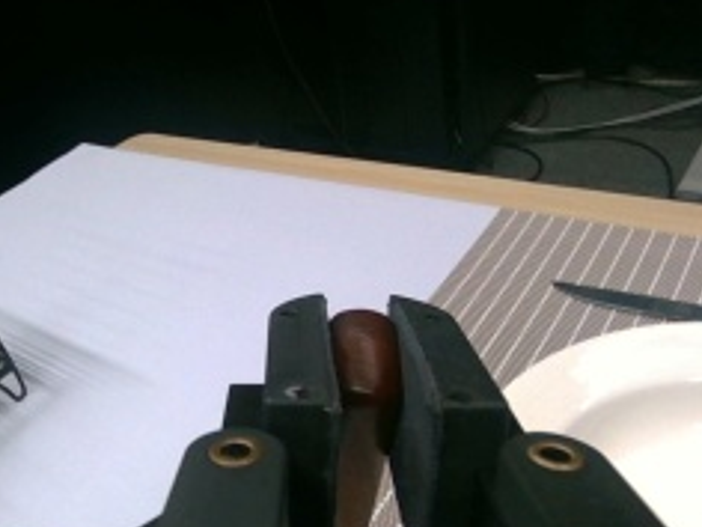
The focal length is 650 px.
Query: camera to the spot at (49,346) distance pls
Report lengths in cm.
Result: about 42.8 centimeters
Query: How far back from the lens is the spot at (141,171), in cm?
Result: about 64.0 centimeters
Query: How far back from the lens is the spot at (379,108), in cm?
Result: about 174.6 centimeters
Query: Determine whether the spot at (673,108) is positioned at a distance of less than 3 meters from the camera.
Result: yes
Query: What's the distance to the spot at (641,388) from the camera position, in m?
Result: about 0.297 meters
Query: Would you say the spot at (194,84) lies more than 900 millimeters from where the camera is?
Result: yes
